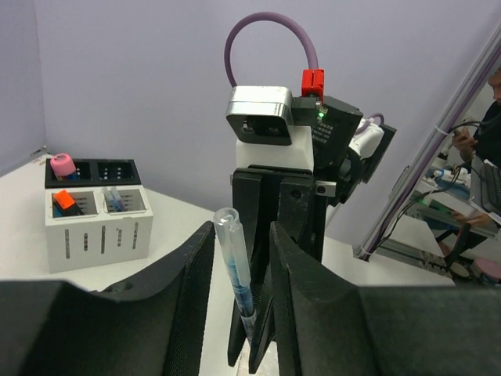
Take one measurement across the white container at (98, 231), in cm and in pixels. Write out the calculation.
Actual size ≈ 16.5 cm
Edge pixels: (97, 186), (102, 264)
Apparent size = √((102 - 97)² + (264 - 186)²) = 78 px
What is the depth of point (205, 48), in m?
0.73
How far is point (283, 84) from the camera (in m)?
0.74
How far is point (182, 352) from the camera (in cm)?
7.2
